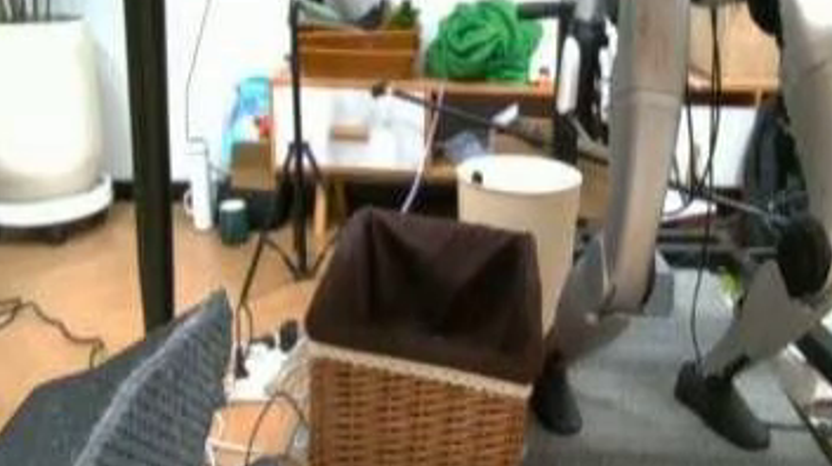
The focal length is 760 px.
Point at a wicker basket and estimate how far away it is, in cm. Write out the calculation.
Pixel: (430, 361)
Edges: (304, 346), (531, 388)
Span in the image = √((531 − 304)² + (388 − 346)²) = 231 px
Actual span ≈ 30.5 cm
Distance from the camera = focal length × actual span ÷ span in the image = 760 × 30.5 ÷ 231 = 100.3 cm
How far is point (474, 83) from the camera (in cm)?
232.3
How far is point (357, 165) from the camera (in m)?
2.350
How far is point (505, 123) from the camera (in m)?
2.181
